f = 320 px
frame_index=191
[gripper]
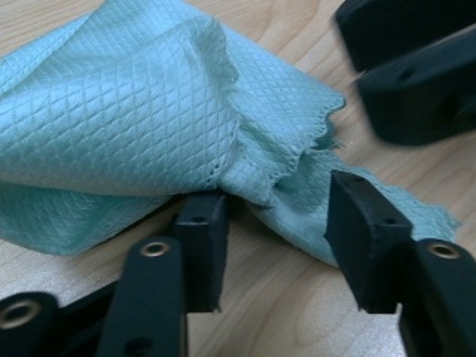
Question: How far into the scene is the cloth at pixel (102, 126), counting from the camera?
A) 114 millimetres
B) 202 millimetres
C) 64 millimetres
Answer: C

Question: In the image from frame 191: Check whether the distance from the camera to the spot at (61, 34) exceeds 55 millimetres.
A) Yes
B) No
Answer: A

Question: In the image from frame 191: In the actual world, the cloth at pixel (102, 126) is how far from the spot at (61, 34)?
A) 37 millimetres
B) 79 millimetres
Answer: B

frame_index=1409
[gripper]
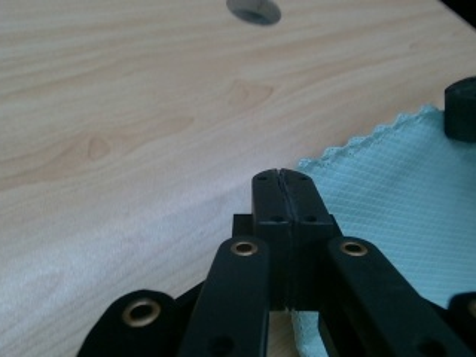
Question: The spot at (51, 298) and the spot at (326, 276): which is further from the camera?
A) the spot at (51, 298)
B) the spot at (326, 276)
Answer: A

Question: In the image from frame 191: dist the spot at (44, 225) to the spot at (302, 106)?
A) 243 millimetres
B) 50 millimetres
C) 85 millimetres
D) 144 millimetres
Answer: C

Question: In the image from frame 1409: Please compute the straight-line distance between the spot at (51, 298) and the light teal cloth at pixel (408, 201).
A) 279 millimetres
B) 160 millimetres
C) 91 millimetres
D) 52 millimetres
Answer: B

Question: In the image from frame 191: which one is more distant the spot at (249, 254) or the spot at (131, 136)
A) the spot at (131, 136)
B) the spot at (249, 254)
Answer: B

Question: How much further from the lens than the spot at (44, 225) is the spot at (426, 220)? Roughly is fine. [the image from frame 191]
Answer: 22 millimetres.

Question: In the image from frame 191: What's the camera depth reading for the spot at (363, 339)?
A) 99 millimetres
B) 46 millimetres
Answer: A

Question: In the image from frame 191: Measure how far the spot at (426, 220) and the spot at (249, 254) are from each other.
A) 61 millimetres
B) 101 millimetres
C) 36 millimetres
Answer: A

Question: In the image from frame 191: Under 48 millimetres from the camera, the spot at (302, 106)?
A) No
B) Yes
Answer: A

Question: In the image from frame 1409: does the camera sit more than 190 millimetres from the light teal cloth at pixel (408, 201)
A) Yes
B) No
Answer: B

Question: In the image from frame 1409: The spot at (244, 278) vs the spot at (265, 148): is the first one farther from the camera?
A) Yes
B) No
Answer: B

